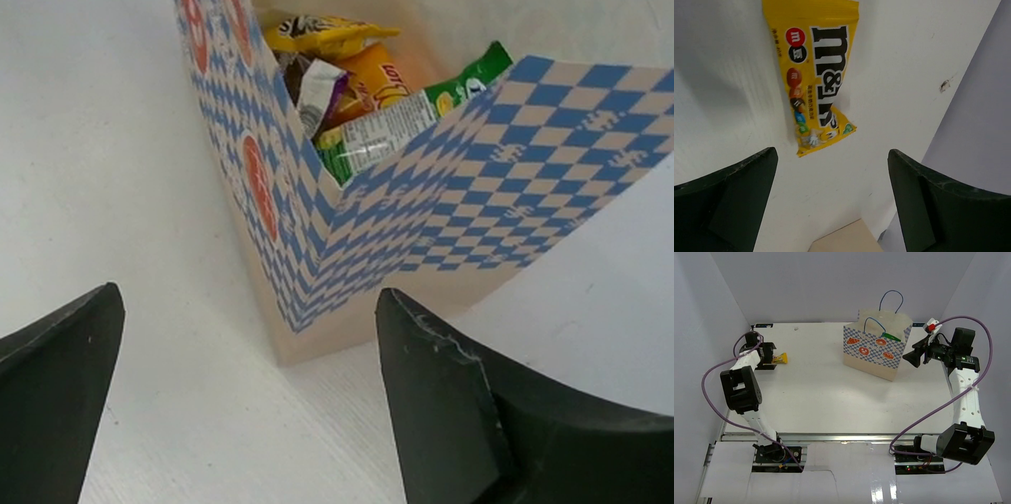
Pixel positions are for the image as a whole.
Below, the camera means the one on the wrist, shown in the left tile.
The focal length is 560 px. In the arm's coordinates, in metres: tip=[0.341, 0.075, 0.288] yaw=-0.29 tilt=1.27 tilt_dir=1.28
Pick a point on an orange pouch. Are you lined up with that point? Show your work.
Orange pouch: at (376, 74)
Where the gripper would land if it went straight down: (261, 404)
Error right in the picture ≈ 0.082 m
Error up in the picture ≈ 0.227 m
Picture right, in the arm's axes = (cos(yaw), sin(yaw)) = (cos(-0.29), sin(-0.29)) = (0.958, -0.286)
Picture up, in the arm's axes = (-sin(yaw), cos(yaw)) = (0.286, 0.958)
Move = error right × picture right + error up × picture up = 0.082 × (0.958, -0.286) + 0.227 × (0.286, 0.958) = (0.143, 0.194) m
Goal = tip + move = (0.341, 0.075) + (0.143, 0.194) = (0.484, 0.269) m
Distance to move = √(0.143² + 0.194²) = 0.241 m
Lined up (within 0.02 m)? 0.241 ≥ 0.02, so no
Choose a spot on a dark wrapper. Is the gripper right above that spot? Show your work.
Dark wrapper: at (294, 74)
Where the gripper would land if it went straight down: (261, 404)
Error right in the picture ≈ 0.021 m
Error up in the picture ≈ 0.213 m
Picture right, in the arm's axes = (cos(yaw), sin(yaw)) = (cos(-0.29), sin(-0.29)) = (0.958, -0.286)
Picture up, in the arm's axes = (-sin(yaw), cos(yaw)) = (0.286, 0.958)
Move = error right × picture right + error up × picture up = 0.021 × (0.958, -0.286) + 0.213 × (0.286, 0.958) = (0.081, 0.198) m
Goal = tip + move = (0.341, 0.075) + (0.081, 0.198) = (0.422, 0.273) m
Distance to move = √(0.081² + 0.198²) = 0.214 m
Lined up (within 0.02 m)? 0.214 ≥ 0.02, so no
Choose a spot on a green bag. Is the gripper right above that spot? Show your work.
Green bag: at (473, 70)
Where the gripper would land if it went straight down: (261, 404)
Error right in the picture ≈ 0.134 m
Error up in the picture ≈ 0.194 m
Picture right, in the arm's axes = (cos(yaw), sin(yaw)) = (cos(-0.29), sin(-0.29)) = (0.958, -0.286)
Picture up, in the arm's axes = (-sin(yaw), cos(yaw)) = (0.286, 0.958)
Move = error right × picture right + error up × picture up = 0.134 × (0.958, -0.286) + 0.194 × (0.286, 0.958) = (0.184, 0.148) m
Goal = tip + move = (0.341, 0.075) + (0.184, 0.148) = (0.525, 0.223) m
Distance to move = √(0.184² + 0.148²) = 0.236 m
Lined up (within 0.02 m)? 0.236 ≥ 0.02, so no
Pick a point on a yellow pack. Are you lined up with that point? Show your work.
Yellow pack: at (323, 30)
Where the gripper would land if it went straight down: (261, 404)
Error right in the picture ≈ 0.041 m
Error up in the picture ≈ 0.247 m
Picture right, in the arm's axes = (cos(yaw), sin(yaw)) = (cos(-0.29), sin(-0.29)) = (0.958, -0.286)
Picture up, in the arm's axes = (-sin(yaw), cos(yaw)) = (0.286, 0.958)
Move = error right × picture right + error up × picture up = 0.041 × (0.958, -0.286) + 0.247 × (0.286, 0.958) = (0.110, 0.225) m
Goal = tip + move = (0.341, 0.075) + (0.110, 0.225) = (0.451, 0.300) m
Distance to move = √(0.110² + 0.225²) = 0.250 m
Lined up (within 0.02 m)? 0.250 ≥ 0.02, so no
